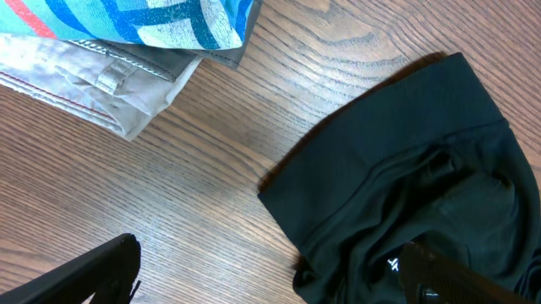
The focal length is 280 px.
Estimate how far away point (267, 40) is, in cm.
19.6
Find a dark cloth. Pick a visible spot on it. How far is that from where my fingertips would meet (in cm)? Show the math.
Where the fingertips would meet: pixel (268, 249), depth ≈ 9.5 cm
Dark cloth: pixel (410, 172), depth ≈ 21.3 cm
Ahead = object depth - fingertip depth = 21.3 - 9.5 = 11.8 cm
Right of the fingertips ≈ 10.9 cm
Down from the fingertips ≈ -1.8 cm
Distance = √(ahead² + right² + down²) = √(11.8² + 10.9² + (-1.8)²) = 16.2 cm
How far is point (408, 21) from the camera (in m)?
0.203
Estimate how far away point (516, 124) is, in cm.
23.4
